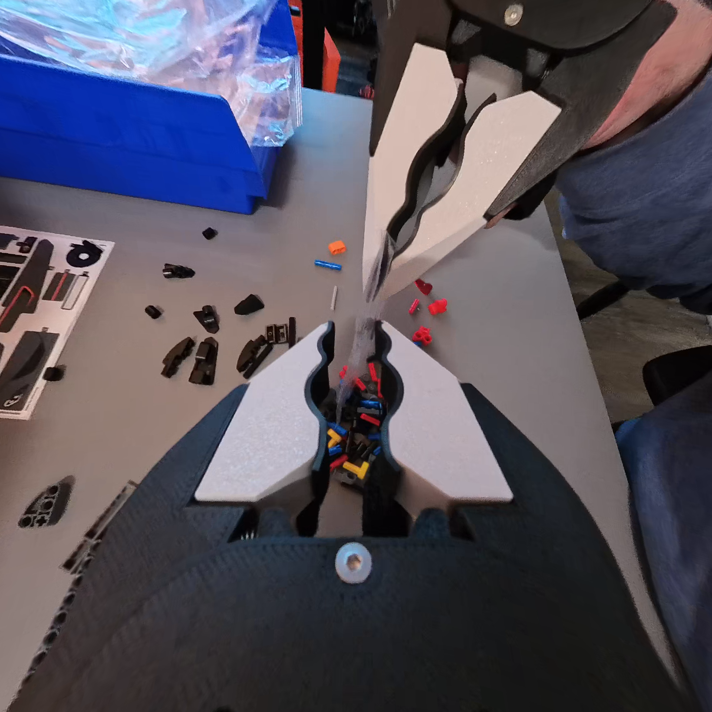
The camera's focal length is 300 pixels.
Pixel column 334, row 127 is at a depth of 14.0 inches.
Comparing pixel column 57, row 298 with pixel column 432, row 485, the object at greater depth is pixel column 57, row 298.
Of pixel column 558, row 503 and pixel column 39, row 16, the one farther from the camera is pixel column 39, row 16.
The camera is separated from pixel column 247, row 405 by 3.4 inches.
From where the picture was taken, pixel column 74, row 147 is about 8.9 inches away.
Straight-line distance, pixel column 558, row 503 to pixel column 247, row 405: 3.1 inches.
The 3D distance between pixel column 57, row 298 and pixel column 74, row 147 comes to 4.6 inches.
